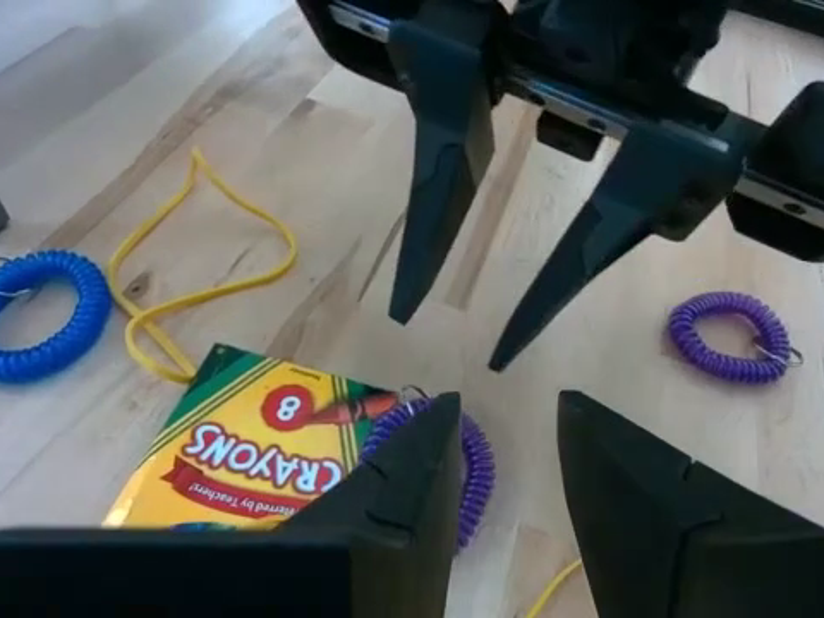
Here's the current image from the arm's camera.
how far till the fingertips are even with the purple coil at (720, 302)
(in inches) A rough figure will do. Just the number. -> 6
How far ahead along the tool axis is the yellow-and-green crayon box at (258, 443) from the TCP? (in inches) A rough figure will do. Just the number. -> 2
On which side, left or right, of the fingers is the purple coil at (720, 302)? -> right
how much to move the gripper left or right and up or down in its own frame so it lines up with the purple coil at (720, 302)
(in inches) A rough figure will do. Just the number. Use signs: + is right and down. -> [4, 1]
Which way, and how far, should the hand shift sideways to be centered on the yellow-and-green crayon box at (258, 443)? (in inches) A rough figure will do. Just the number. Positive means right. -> -3
